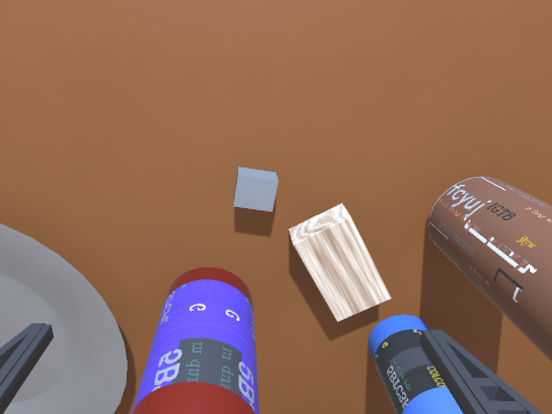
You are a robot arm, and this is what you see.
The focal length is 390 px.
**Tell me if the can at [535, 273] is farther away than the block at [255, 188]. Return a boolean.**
False

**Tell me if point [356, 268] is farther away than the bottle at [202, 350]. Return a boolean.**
True

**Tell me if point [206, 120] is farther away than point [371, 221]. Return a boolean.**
False

